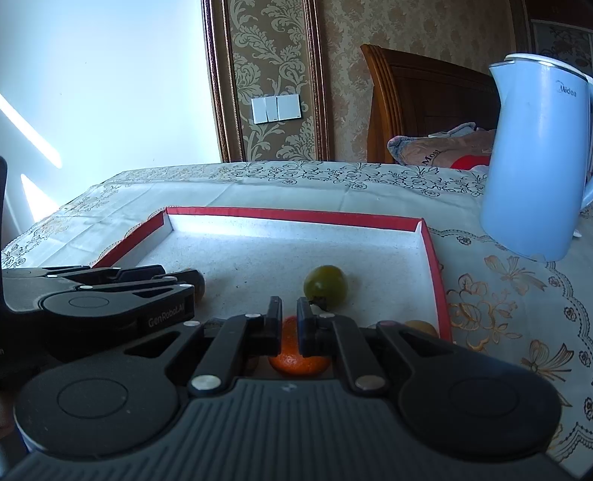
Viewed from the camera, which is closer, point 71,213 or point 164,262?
point 164,262

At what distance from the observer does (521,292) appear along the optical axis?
20.1 centimetres

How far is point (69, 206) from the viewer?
0.535 metres

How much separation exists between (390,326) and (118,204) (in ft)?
1.857

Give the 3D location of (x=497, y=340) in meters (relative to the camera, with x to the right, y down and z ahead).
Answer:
(0.159, 0.079, 0.168)

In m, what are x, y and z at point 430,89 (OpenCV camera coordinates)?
(0.648, -0.719, 1.088)

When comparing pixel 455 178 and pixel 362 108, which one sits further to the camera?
pixel 362 108

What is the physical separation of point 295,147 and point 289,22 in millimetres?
478

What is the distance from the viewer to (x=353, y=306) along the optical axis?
220 mm

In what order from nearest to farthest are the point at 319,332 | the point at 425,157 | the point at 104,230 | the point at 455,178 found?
the point at 319,332 → the point at 104,230 → the point at 455,178 → the point at 425,157

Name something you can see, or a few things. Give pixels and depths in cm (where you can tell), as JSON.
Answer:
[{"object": "green fruit", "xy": [326, 285], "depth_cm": 20.6}, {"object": "orange", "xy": [298, 360]}]

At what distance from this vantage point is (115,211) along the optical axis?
450 mm

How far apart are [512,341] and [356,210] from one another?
259 mm

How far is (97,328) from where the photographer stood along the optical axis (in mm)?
79

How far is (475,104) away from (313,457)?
6.065 ft

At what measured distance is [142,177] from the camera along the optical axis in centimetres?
63.5

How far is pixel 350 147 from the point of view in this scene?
45.16 inches

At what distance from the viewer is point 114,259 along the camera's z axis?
266 millimetres
